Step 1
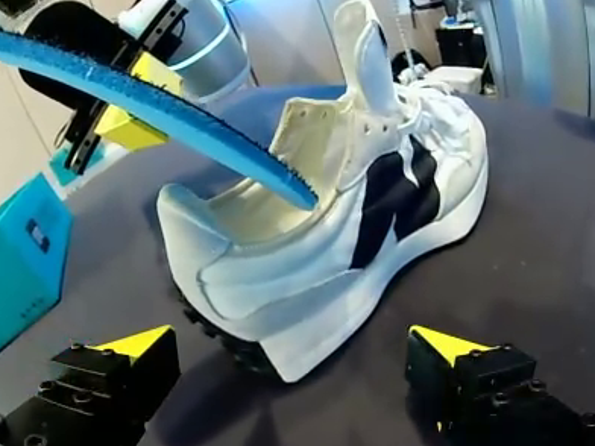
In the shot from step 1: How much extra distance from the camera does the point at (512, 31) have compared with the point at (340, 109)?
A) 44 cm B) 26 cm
B
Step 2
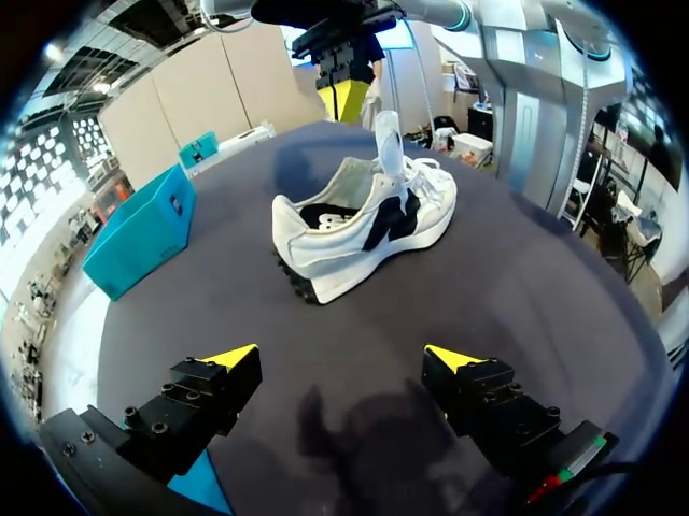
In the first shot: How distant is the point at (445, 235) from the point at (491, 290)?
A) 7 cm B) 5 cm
B
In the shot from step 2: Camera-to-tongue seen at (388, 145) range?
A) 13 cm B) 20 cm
B
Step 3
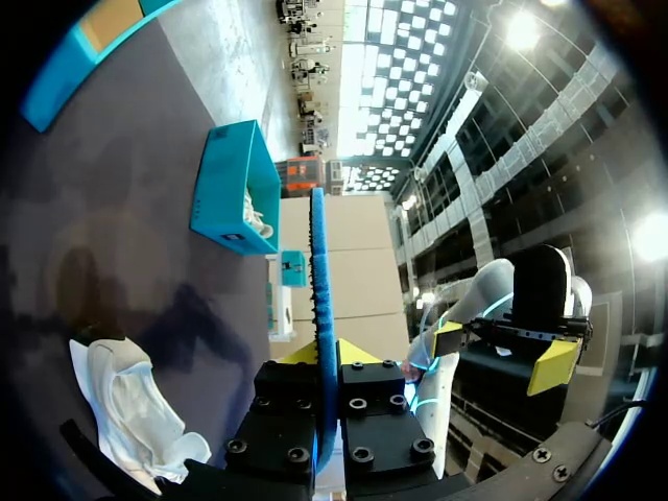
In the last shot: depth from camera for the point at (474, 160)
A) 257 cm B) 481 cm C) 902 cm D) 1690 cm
B
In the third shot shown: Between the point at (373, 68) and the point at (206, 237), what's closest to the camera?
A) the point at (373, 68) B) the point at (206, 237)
B
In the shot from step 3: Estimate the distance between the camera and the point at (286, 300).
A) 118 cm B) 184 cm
B
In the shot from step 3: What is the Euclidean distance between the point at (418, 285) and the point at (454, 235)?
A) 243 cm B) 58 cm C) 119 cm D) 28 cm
A
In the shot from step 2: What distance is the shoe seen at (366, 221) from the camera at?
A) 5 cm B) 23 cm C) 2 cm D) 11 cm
B
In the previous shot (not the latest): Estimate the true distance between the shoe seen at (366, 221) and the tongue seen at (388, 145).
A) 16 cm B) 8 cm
B
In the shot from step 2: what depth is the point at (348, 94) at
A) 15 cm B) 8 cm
A
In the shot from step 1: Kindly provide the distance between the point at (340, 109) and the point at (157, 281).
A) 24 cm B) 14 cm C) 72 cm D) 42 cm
A
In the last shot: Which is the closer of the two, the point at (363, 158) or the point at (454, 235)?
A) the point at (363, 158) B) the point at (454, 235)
B
